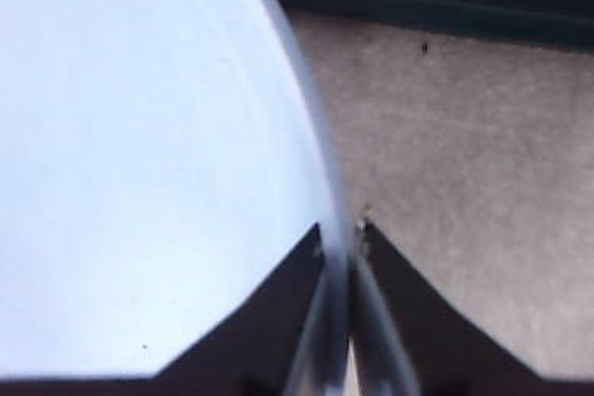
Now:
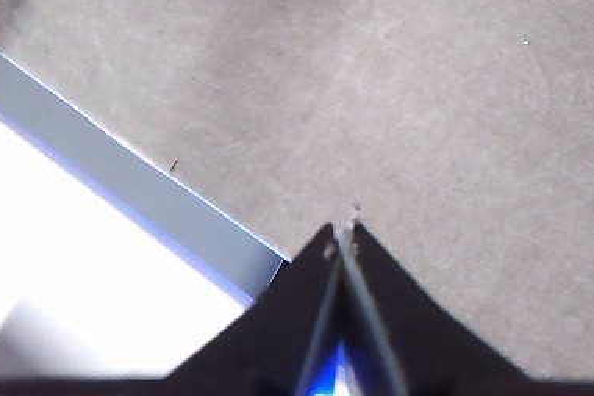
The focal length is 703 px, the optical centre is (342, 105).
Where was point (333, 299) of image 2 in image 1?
on the gripper
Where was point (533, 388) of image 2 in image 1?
on the gripper
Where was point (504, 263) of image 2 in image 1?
out of view
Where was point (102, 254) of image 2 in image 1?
out of view
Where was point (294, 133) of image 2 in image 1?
out of view
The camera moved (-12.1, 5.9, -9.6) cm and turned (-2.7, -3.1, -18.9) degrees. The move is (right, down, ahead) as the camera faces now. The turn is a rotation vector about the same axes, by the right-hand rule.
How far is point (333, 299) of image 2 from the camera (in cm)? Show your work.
In image 1: it moves with the camera, so can't triangulate
Estimated depth ≈ 10.7 cm
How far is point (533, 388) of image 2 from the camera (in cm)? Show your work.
In image 1: it moves with the camera, so can't triangulate
Estimated depth ≈ 5.8 cm
